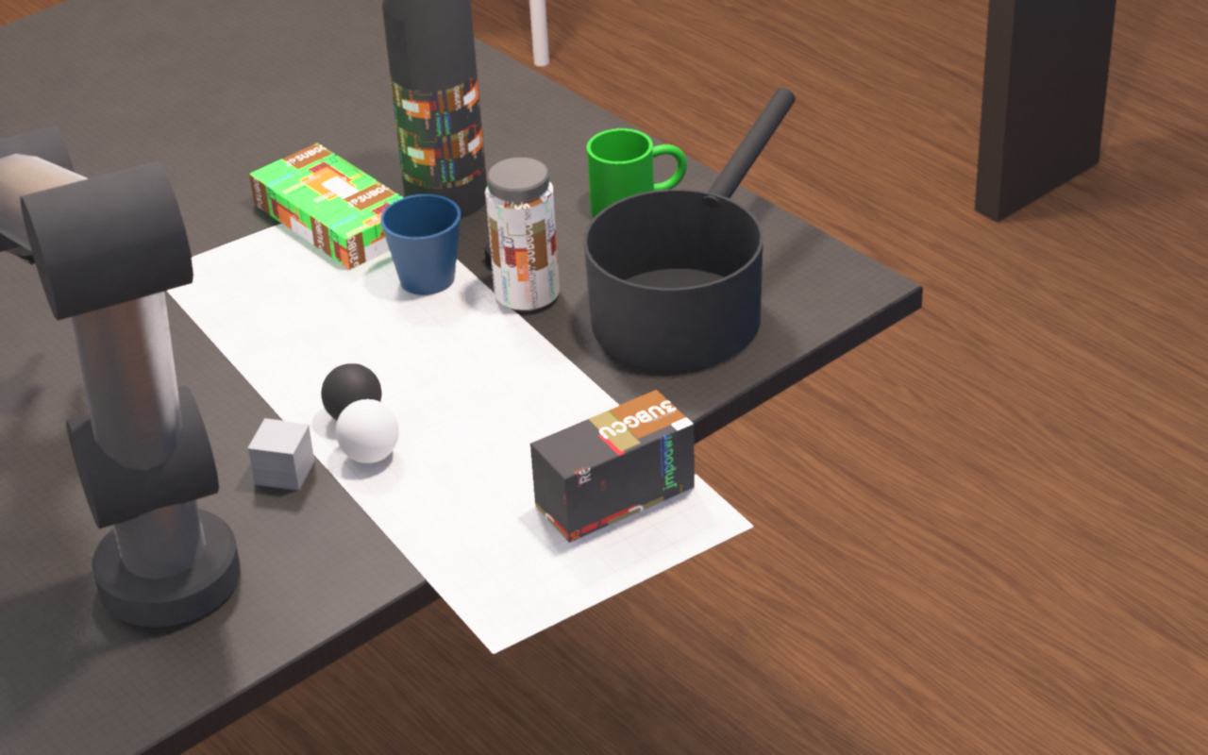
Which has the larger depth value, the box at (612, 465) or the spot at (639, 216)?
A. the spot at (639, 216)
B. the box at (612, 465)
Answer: A. the spot at (639, 216)
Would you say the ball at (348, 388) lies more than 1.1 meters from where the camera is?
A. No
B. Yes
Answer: B. Yes
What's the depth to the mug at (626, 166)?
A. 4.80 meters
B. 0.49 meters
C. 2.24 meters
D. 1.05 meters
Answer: C. 2.24 meters
